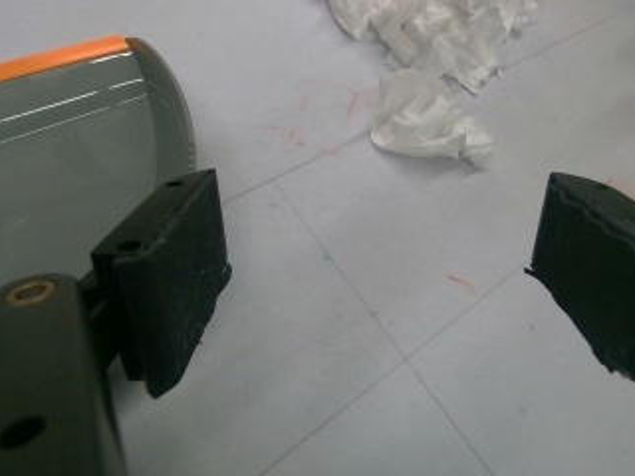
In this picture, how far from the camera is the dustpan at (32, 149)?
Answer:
17.9 centimeters
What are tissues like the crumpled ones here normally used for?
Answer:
Wiping or cleaning things up
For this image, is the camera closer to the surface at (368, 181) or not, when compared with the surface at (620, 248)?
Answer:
no
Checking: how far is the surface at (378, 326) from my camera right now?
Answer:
16.2 centimeters
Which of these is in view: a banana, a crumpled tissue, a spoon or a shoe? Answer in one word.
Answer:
Tissue
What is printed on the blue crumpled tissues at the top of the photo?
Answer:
The tissues are white, with no visible print.
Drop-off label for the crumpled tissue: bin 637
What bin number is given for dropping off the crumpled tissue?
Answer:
Bin 637
